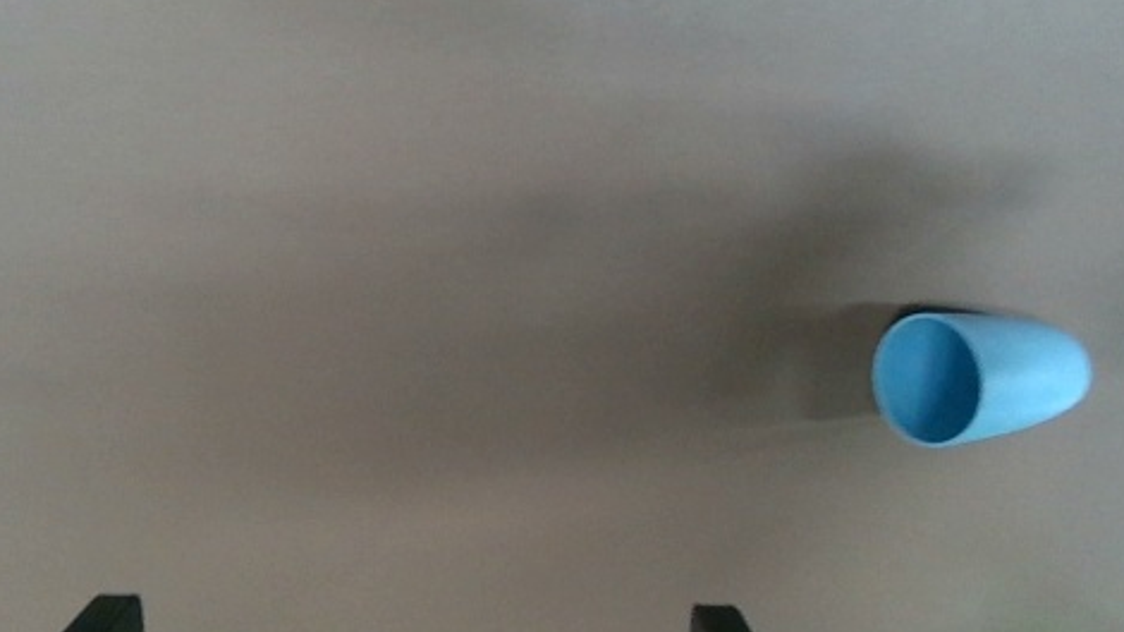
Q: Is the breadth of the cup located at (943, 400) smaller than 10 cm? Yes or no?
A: yes
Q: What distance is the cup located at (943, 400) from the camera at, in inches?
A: 22.4
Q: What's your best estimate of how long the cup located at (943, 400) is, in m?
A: 0.128
